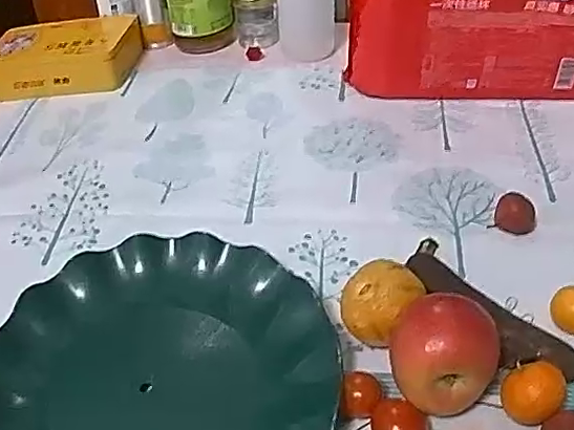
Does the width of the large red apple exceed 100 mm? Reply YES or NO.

NO.

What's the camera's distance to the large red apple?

Around 352 mm.

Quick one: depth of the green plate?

Around 398 mm.

